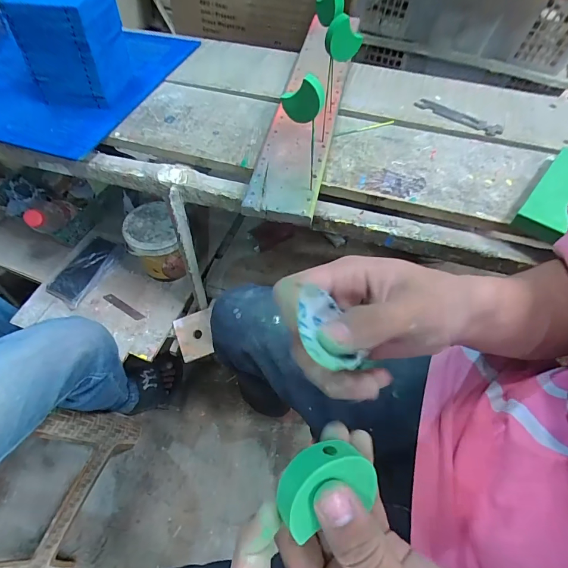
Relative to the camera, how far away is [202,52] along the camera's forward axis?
69.0 cm

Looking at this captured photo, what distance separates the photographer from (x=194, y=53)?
69.1 centimetres

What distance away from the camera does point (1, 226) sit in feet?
2.811

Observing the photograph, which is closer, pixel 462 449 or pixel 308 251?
pixel 462 449

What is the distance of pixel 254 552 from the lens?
14.4 cm

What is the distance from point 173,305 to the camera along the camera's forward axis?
76.5 cm

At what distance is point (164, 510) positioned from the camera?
0.780m

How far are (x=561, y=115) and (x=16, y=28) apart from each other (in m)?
0.841

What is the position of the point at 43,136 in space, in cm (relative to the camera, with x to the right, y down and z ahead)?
(-36.1, -21.8, 54.0)

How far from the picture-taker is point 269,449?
0.879 metres

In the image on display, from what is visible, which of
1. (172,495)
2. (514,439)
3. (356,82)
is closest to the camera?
(514,439)

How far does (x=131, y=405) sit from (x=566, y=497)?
83.4cm

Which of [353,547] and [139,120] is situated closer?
[353,547]

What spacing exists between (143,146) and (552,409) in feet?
1.905

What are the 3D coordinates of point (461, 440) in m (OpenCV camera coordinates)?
(0.155, 0.139, 0.318)

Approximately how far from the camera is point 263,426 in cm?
90.6

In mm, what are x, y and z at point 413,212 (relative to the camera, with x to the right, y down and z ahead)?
(167, -90, 489)

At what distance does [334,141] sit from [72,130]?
39.3 cm

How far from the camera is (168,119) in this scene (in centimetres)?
58.1

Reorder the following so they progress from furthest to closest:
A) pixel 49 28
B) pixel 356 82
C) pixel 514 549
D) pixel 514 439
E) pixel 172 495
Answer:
pixel 172 495
pixel 356 82
pixel 49 28
pixel 514 439
pixel 514 549

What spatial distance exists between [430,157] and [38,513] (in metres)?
1.125

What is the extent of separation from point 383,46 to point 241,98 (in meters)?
0.445
